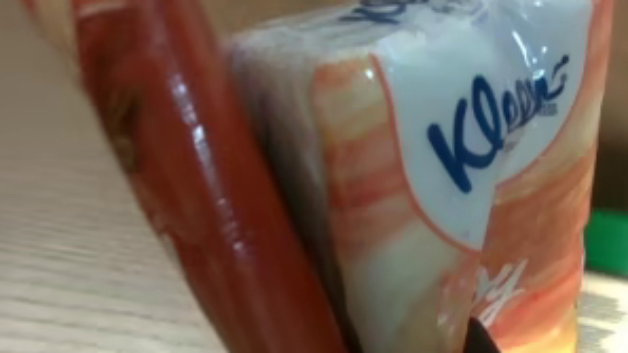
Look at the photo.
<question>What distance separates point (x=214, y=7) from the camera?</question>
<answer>11.1 inches</answer>
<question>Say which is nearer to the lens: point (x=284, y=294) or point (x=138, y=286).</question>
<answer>point (x=284, y=294)</answer>
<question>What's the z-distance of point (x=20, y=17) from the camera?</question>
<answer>10.6 inches</answer>
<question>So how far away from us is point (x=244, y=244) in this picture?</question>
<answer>2.4 inches</answer>
